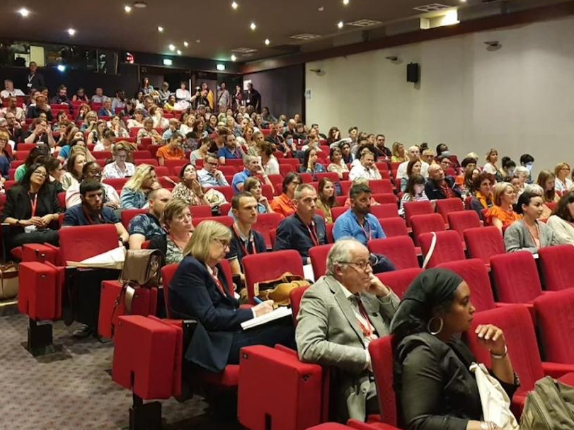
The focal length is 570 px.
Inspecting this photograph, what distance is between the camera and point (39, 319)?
3619 millimetres

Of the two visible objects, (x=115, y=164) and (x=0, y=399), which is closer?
(x=0, y=399)

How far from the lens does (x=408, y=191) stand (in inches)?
247

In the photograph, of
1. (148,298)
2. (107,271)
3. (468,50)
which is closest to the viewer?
(148,298)

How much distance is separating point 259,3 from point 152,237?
8618mm

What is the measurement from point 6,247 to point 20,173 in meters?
0.92

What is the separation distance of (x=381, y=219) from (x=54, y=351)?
2.86 m

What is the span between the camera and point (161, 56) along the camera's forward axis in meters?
17.8

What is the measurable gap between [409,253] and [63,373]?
91.0 inches

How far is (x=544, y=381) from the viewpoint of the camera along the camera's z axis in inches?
68.6

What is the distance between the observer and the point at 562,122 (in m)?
10.2

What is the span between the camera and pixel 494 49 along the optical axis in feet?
36.6

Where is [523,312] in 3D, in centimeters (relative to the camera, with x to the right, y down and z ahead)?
(96, 40, 239)

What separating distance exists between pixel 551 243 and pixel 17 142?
7.61 metres

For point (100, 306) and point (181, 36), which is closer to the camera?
point (100, 306)

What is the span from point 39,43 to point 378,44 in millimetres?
9162

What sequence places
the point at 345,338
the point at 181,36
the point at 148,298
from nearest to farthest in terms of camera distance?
the point at 345,338 → the point at 148,298 → the point at 181,36

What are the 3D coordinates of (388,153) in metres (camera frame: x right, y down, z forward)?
(2.08, -1.26, 11.69)

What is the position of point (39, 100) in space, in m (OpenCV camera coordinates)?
(-4.61, -2.13, 10.47)

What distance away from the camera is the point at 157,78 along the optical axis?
62.3 ft

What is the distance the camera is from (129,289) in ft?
9.91

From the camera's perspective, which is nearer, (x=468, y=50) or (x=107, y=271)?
(x=107, y=271)

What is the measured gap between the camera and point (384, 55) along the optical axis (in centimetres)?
1367
